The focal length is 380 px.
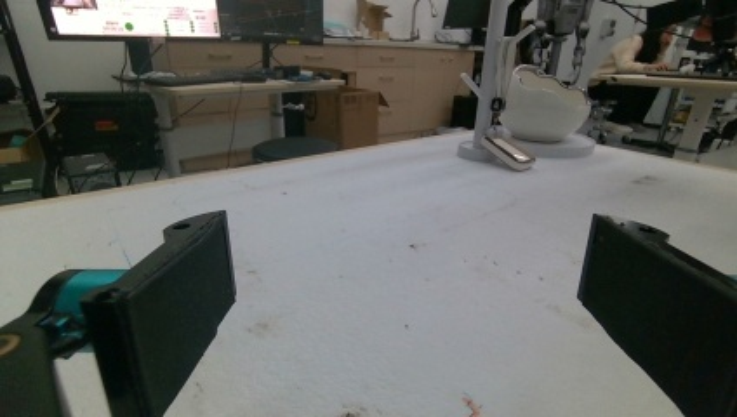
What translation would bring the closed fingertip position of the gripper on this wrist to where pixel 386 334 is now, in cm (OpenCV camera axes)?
(0.0, 5.7, 8.0)

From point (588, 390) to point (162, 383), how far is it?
174 mm

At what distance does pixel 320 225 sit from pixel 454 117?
3.260 m

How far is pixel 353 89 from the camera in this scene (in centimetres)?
243.1

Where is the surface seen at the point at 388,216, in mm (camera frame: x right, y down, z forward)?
(17, 7, 333)

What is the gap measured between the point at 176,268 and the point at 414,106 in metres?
3.345

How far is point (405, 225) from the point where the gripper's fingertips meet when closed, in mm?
204

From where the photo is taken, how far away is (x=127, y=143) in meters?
2.360

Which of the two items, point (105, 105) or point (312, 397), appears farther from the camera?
point (105, 105)

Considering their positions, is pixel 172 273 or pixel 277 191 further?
pixel 277 191

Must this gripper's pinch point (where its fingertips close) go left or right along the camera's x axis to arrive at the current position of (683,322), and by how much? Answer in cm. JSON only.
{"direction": "right", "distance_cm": 4.6}

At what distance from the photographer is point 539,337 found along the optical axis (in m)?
0.194

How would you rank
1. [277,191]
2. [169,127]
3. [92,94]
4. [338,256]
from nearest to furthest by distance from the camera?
[338,256] → [277,191] → [169,127] → [92,94]

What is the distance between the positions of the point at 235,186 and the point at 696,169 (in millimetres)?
587

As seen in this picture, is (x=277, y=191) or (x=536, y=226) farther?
(x=277, y=191)

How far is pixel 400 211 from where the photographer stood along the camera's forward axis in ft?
1.130

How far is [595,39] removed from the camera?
12.567 ft

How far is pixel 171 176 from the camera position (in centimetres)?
170.7

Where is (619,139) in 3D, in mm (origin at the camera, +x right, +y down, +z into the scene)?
(2243, -615, 3348)

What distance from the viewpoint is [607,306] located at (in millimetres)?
87

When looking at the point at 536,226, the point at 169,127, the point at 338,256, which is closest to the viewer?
the point at 338,256

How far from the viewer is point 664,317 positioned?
71 mm

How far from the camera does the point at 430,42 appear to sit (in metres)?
3.372

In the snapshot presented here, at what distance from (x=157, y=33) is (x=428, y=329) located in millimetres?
1687

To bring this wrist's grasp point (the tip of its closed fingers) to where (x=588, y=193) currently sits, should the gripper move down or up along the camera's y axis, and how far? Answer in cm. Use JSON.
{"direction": "up", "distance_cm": 2.3}

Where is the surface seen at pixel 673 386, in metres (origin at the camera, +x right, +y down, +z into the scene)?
(0.056, 0.033, 0.069)

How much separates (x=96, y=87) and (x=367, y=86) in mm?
1863
